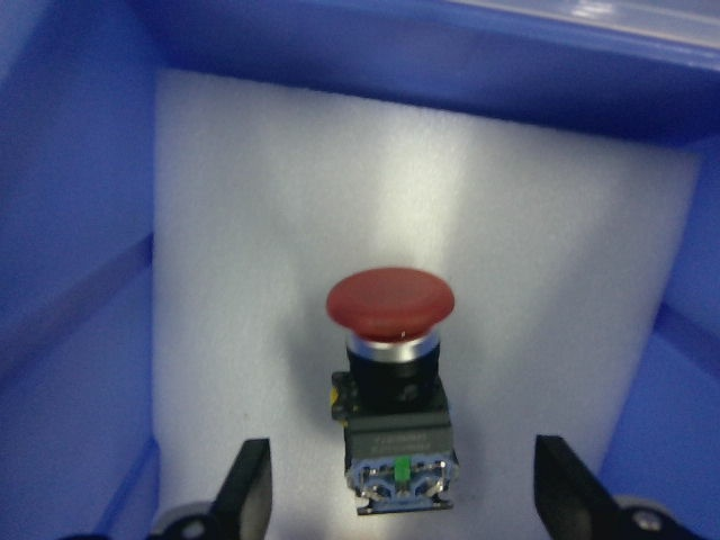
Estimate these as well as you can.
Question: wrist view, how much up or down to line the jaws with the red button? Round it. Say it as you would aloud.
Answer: Five centimetres up.

